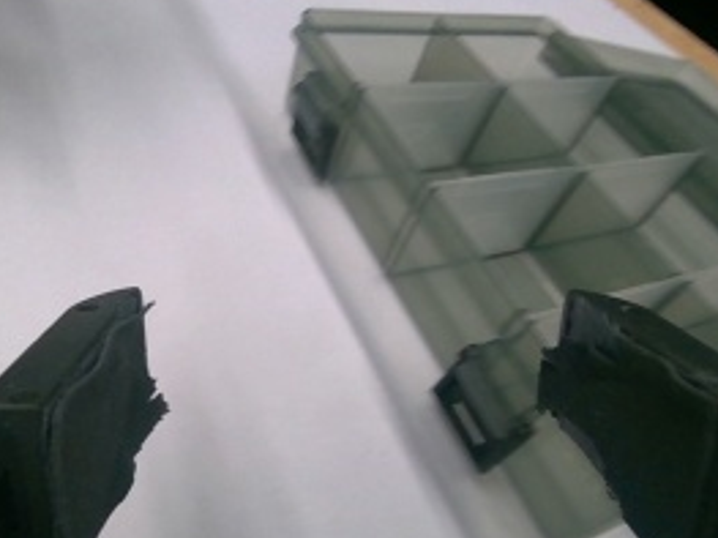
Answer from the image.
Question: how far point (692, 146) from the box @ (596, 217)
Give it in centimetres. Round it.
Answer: 7 centimetres.

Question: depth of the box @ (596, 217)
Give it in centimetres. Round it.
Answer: 20 centimetres.

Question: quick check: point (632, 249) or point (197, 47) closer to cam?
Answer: Point (632, 249).

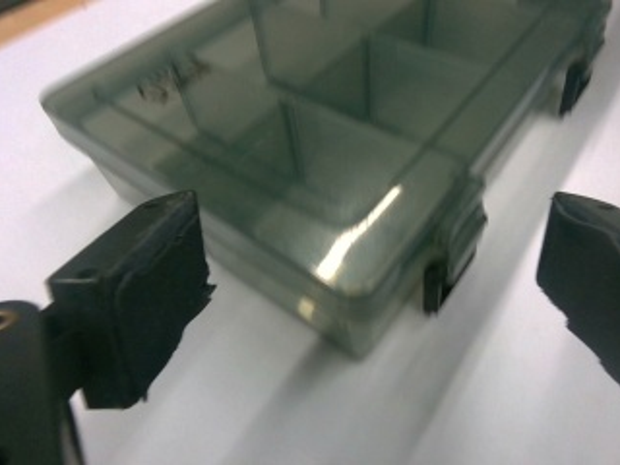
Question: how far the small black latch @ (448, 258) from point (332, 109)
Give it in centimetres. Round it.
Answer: 8 centimetres.

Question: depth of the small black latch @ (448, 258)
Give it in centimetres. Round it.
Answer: 11 centimetres.

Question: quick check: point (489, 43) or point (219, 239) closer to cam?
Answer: Point (219, 239).

